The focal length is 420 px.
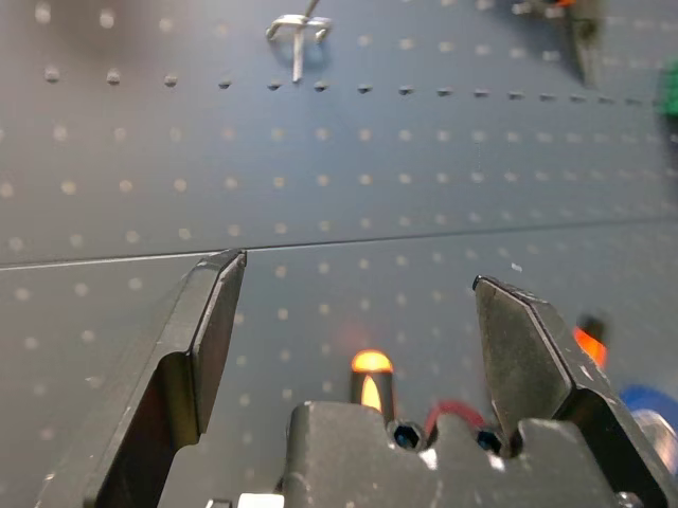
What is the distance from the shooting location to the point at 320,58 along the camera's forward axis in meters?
0.219

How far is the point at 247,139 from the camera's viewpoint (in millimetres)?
215

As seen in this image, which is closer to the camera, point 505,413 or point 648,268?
point 505,413

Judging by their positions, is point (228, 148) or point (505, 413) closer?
point (505, 413)

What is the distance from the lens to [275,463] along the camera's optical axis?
24.9 centimetres

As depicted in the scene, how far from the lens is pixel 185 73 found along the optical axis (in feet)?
0.667

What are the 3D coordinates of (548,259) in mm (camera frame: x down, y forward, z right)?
(2, 274, 142)

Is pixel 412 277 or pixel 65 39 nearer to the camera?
pixel 65 39

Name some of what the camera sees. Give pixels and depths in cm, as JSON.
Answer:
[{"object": "empty hook", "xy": [298, 28], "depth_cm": 21.5}]

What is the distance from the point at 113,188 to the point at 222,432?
145 mm

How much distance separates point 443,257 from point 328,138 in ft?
0.326

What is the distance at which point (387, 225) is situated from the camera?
24.1 cm

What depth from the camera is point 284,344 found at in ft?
0.779

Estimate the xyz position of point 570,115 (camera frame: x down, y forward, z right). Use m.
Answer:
(-0.090, 0.261, 0.150)

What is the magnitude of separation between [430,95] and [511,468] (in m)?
0.217

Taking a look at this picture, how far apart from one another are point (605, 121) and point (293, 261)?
0.224m

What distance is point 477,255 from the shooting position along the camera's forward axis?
260 mm

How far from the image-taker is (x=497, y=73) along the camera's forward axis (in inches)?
9.67
